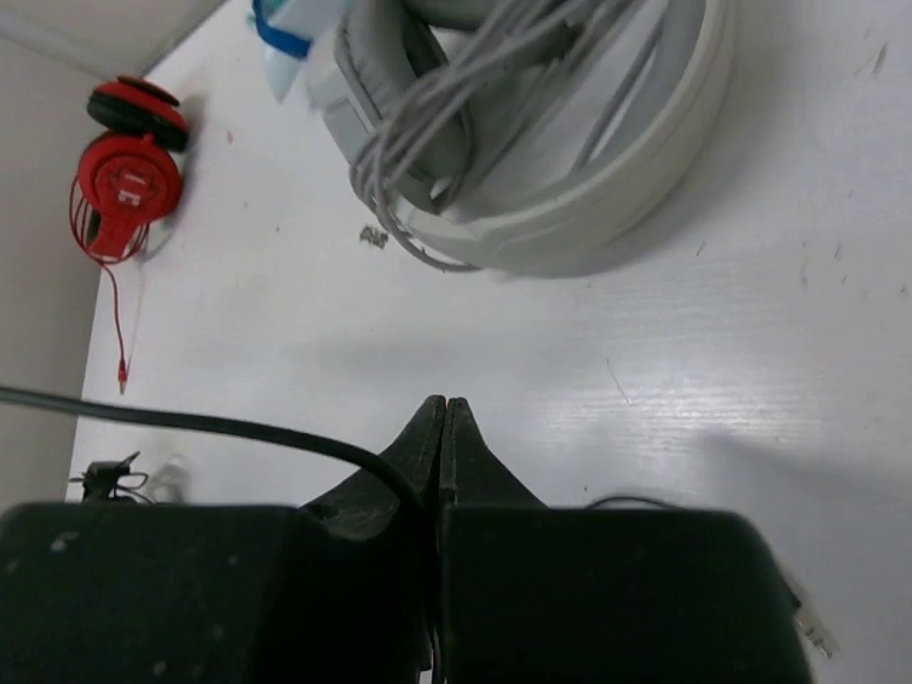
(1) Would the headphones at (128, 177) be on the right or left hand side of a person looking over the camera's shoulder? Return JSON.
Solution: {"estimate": "left"}
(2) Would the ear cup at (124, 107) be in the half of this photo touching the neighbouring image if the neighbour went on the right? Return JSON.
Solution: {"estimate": "no"}
